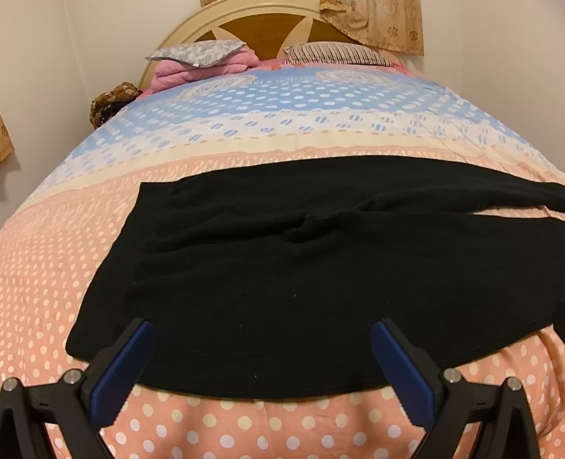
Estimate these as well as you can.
Prompt: Which has more distance from the camera: the spot at pixel (x=157, y=233) or the spot at pixel (x=410, y=352)?
Response: the spot at pixel (x=157, y=233)

Prompt: Which has more distance from the camera: the spot at pixel (x=305, y=251) or the spot at pixel (x=409, y=372)?
Response: the spot at pixel (x=305, y=251)

Prompt: Which has more distance from the camera: the spot at pixel (x=200, y=277) or the spot at pixel (x=452, y=291)?
Response: the spot at pixel (x=200, y=277)

